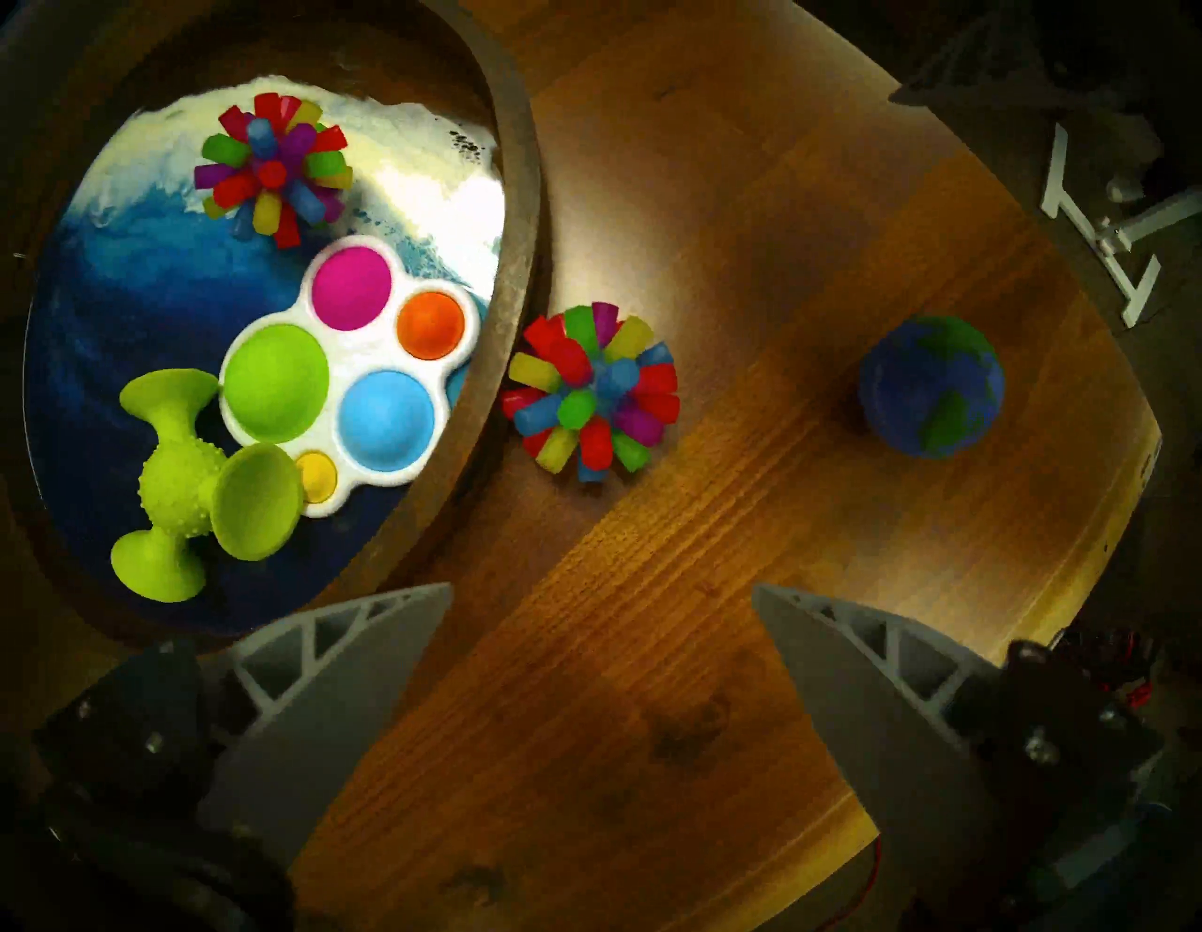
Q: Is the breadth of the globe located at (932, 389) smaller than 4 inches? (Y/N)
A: Y
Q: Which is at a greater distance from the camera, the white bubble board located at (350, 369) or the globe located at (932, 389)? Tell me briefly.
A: The white bubble board is further away.
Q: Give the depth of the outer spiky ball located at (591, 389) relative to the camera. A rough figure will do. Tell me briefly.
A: 7 inches, roughly.
